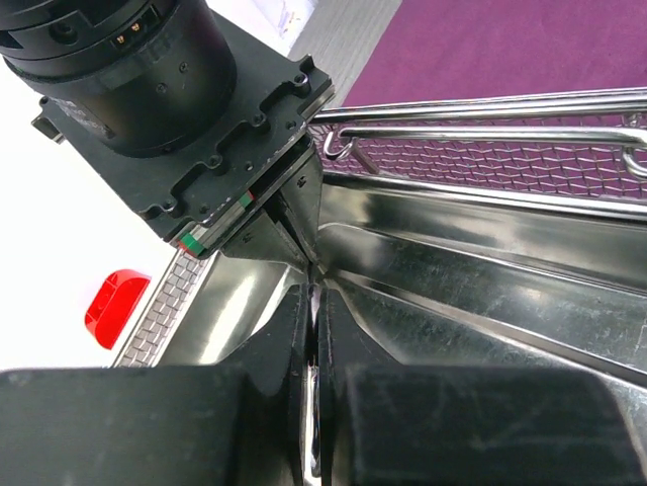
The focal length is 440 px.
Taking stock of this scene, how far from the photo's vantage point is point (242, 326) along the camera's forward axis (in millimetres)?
233

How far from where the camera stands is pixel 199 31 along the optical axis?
0.421 feet

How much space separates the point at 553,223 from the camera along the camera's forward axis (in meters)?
0.127

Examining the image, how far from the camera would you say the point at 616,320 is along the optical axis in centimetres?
13.5

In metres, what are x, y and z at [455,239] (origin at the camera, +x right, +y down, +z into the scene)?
(0.054, -0.001, 0.178)

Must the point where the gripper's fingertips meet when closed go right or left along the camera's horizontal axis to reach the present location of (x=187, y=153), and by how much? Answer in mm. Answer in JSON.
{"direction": "left", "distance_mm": 42}

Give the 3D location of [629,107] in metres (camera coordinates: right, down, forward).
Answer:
(0.072, -0.032, 0.102)

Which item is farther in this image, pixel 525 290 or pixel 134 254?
pixel 134 254

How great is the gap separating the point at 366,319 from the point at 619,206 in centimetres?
11.2

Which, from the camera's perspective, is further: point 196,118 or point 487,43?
point 487,43

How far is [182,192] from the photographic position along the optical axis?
14.6 cm

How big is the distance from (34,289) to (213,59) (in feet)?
0.943

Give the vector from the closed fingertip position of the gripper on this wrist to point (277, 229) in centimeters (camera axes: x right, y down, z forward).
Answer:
(-1.5, -2.4, 2.9)

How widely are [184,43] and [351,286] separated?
5.05 inches

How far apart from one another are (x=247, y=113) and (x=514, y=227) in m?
0.096

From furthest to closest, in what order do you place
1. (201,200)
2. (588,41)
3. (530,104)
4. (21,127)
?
(21,127)
(588,41)
(201,200)
(530,104)

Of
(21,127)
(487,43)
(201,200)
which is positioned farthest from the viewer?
(21,127)

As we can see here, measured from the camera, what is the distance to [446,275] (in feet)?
0.590

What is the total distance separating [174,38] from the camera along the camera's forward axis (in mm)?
120

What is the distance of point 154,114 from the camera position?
0.431 ft

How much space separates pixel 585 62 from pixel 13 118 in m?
0.358

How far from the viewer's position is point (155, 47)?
116 mm

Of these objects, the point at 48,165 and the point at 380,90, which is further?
the point at 48,165

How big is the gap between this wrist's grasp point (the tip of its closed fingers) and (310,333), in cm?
4.8

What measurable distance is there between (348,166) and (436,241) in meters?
0.049

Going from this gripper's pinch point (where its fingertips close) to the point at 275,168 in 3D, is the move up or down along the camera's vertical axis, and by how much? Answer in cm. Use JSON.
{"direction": "up", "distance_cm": 4.5}

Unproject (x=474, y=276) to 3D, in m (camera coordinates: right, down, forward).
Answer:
(0.059, 0.013, 0.171)
